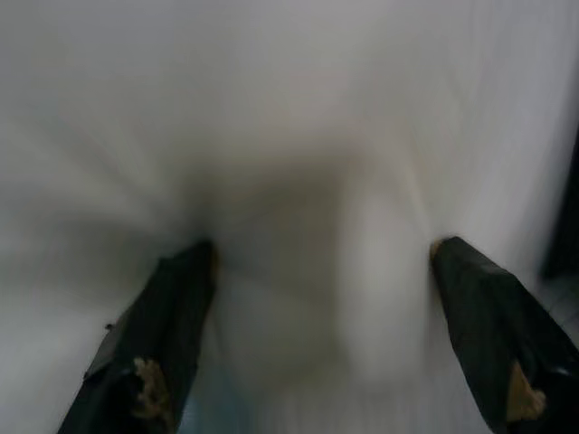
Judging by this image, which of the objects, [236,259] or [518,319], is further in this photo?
[236,259]

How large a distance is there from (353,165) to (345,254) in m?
0.02

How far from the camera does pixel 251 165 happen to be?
8.1 centimetres

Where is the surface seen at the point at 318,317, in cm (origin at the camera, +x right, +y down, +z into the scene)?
(0.7, 2.6, 8.8)

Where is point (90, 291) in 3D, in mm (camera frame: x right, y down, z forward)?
(-47, 19, 86)

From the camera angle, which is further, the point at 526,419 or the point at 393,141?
the point at 393,141

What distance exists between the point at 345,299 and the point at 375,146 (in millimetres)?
37

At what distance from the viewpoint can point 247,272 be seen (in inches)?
3.56

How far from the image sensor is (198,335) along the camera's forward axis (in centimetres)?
8.2

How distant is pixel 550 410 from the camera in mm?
59

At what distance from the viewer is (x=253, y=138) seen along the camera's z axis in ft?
0.26

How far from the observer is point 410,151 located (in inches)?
3.38

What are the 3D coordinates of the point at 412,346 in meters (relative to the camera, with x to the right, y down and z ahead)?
(0.030, 0.034, 0.091)

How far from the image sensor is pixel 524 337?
6.4 centimetres

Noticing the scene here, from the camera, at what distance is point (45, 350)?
8.1 centimetres

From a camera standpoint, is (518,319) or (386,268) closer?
(518,319)

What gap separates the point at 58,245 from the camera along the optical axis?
7.9cm

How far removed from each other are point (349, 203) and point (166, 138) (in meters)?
0.04

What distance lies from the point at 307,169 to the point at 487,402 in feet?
0.20

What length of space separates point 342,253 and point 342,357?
1.01 inches

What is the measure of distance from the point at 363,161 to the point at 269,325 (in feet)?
0.15
